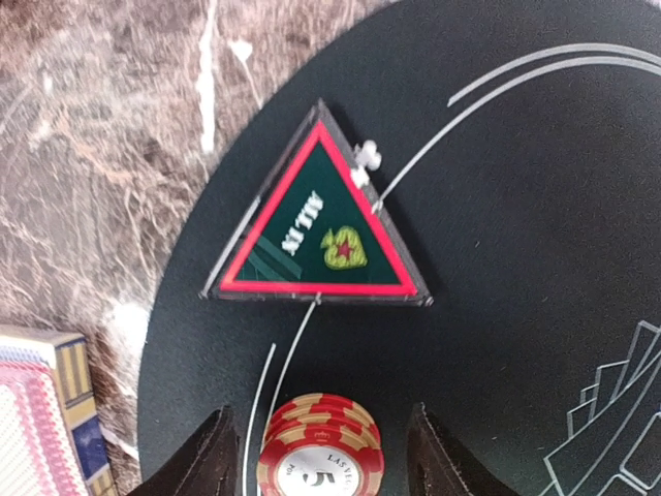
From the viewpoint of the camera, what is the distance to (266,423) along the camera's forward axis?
110 millimetres

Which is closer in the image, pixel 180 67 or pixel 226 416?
pixel 226 416

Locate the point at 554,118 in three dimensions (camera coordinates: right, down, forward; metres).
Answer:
(0.088, -0.049, 0.108)

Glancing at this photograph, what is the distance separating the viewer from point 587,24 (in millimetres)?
107

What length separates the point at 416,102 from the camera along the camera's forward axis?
0.362 feet

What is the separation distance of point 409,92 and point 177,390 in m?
0.132

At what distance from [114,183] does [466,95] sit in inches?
5.23

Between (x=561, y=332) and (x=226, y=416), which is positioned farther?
(x=561, y=332)

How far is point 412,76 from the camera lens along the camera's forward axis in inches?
4.35

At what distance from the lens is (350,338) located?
11.0 cm

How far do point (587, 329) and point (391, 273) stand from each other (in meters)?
0.083

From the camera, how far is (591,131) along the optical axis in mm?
107

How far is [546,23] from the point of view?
108 millimetres

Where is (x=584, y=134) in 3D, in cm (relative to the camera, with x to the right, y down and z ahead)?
(10.3, -4.4, 10.7)

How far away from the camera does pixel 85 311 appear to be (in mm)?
117

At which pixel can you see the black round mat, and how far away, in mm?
[516,311], 107 mm

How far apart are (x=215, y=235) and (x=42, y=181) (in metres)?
0.090

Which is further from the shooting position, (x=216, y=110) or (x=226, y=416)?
(x=216, y=110)
